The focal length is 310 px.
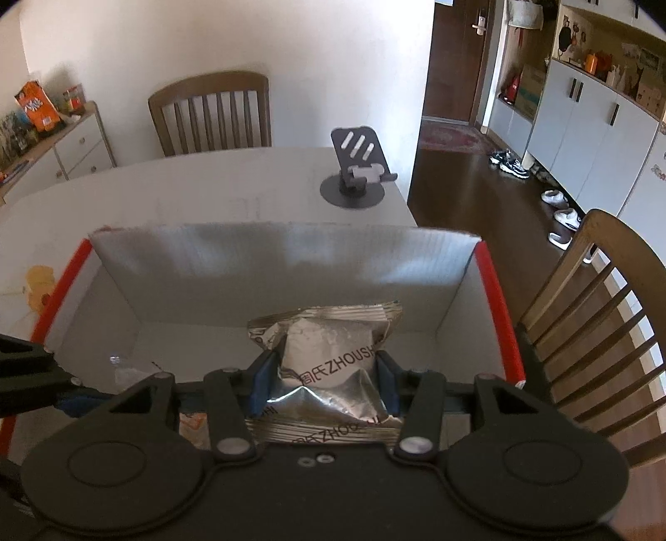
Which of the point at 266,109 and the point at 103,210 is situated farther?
the point at 266,109

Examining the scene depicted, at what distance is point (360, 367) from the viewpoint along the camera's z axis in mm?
128

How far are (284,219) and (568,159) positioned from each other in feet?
6.834

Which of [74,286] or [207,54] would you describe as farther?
[207,54]

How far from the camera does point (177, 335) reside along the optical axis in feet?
0.817

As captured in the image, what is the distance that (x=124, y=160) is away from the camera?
3.515 ft

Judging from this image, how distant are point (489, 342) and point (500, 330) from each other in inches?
0.55

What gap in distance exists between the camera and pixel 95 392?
13.2cm

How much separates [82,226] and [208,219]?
0.762 ft

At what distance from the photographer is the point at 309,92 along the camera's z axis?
3.133 ft

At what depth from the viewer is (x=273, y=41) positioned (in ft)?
2.600

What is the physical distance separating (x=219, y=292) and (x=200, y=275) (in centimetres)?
2.0

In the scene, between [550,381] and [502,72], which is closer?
[550,381]

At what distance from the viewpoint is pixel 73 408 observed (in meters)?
0.110

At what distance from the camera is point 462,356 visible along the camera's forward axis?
186mm

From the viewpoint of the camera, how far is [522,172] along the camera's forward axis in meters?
1.890

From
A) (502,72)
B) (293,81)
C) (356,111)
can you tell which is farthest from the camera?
(502,72)

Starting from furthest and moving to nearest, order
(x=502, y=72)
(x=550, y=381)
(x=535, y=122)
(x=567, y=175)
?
(x=502, y=72), (x=535, y=122), (x=567, y=175), (x=550, y=381)

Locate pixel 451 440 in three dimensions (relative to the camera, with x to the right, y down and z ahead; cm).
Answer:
(8.5, 10.6, 17.8)

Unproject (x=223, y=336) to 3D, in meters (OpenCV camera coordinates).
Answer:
(-0.086, 0.045, 0.250)

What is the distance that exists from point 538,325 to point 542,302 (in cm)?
7.8

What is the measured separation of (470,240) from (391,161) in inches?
45.01

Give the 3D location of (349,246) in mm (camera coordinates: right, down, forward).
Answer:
(15, -23, 187)
